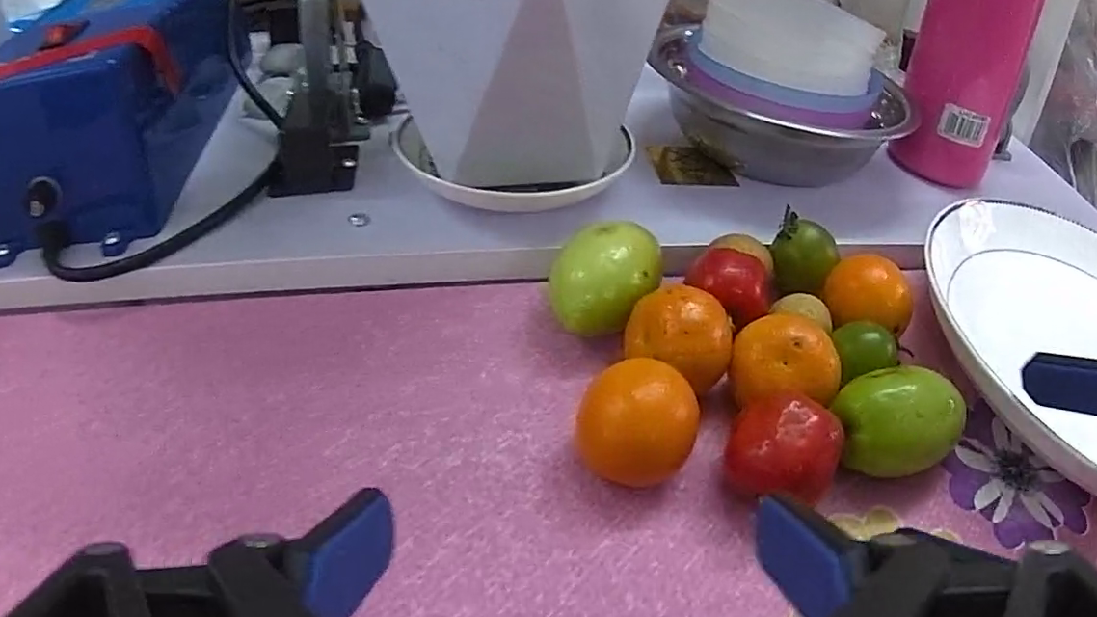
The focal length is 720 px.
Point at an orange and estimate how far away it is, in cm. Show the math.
Location: (636, 420)
Edge pixels: (612, 483), (664, 363)
Size in the image = √((664 - 612)² + (483 - 363)²) = 131 px
Physical size ≈ 3.9 cm
Depth = focal length × physical size / size in the image = 720 × 3.9 / 131 = 21.4 cm
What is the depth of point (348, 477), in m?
0.210
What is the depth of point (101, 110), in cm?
22.8
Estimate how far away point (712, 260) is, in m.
0.258
